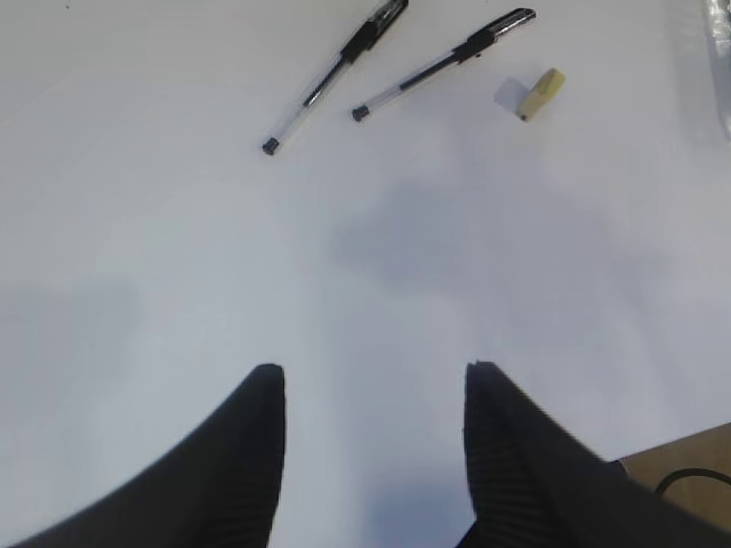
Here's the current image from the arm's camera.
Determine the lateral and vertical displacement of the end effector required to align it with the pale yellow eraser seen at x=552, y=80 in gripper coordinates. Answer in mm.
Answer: Go 112 mm right and 48 mm up.
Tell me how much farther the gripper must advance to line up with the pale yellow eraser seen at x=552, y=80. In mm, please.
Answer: It's 269 mm.
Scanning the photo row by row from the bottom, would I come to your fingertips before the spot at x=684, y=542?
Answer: No.
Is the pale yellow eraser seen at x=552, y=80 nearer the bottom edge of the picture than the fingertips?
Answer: No.
